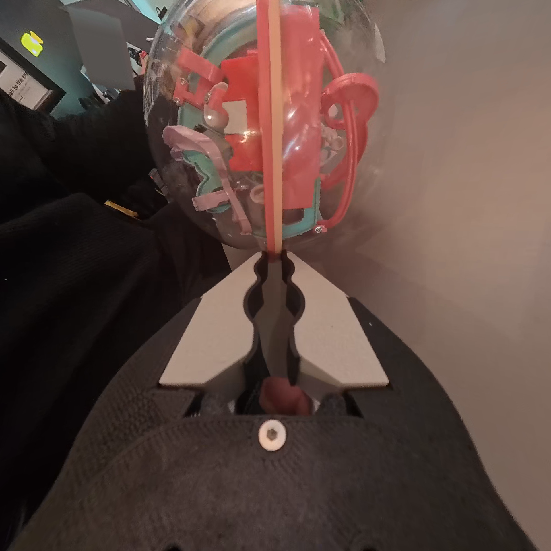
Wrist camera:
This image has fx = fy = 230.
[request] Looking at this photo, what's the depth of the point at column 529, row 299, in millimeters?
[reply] Roughly 113mm from the viewpoint.
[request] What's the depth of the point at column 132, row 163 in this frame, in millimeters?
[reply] Approximately 336mm.
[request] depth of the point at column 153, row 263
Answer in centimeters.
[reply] It's 30.9cm away.
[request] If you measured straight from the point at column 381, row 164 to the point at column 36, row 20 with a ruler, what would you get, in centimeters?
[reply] Best guess: 403.0cm.
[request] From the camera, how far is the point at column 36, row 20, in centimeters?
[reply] The camera is 228.7cm from the point at column 36, row 20.
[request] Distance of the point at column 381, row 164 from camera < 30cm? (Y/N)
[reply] Y
